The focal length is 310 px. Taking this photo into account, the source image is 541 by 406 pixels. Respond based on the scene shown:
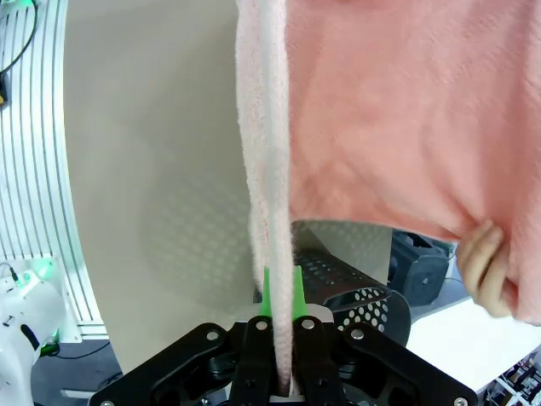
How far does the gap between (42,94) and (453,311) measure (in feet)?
3.853

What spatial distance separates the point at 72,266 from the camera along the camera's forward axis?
0.602m

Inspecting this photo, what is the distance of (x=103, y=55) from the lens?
1.332ft

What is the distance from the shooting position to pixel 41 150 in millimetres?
531

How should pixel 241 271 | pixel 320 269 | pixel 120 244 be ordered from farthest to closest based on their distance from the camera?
pixel 241 271
pixel 120 244
pixel 320 269

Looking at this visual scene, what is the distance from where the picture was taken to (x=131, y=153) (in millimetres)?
456

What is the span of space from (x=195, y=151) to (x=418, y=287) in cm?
126.7

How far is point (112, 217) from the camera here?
1.544 ft

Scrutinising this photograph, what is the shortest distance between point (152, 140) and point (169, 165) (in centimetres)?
4.9

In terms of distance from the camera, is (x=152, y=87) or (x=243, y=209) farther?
(x=243, y=209)

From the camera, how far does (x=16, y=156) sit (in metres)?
0.517

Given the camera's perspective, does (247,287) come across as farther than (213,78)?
Yes

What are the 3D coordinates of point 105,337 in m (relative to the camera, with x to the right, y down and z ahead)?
(-0.424, 0.342, 0.657)

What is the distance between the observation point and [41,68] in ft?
1.605

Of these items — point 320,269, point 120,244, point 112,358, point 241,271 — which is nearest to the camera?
point 320,269

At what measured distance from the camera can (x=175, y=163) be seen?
1.565 ft

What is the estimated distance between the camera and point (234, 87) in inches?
18.49

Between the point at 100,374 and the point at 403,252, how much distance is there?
74.87 inches

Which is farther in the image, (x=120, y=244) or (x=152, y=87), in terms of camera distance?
(x=120, y=244)

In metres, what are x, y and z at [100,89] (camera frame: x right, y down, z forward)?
(-0.273, -0.184, 0.419)

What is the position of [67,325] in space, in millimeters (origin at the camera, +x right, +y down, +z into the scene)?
(-511, 305, 613)

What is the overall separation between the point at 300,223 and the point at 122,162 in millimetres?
326

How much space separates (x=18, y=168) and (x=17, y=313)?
0.316 meters
